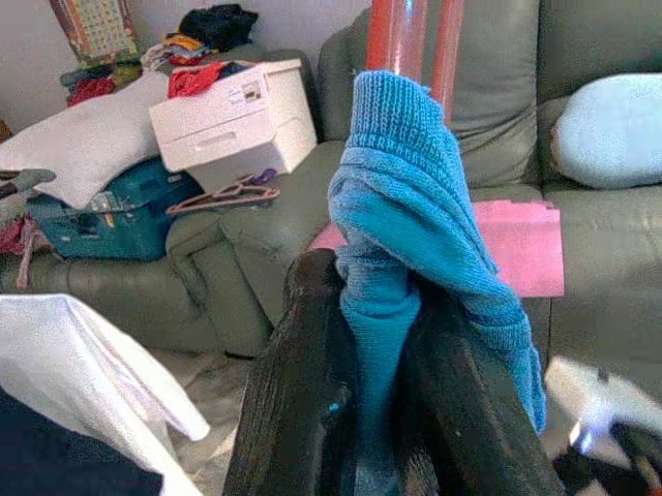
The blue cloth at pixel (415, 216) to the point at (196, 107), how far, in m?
1.159 m or so.
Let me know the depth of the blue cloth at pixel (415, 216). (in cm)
About 6.6 cm.
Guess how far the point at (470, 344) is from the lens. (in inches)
Depth: 2.5 in.
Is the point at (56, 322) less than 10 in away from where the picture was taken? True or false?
False.
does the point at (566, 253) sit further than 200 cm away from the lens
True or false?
False.
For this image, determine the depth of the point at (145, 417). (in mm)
Maybe 670 mm.
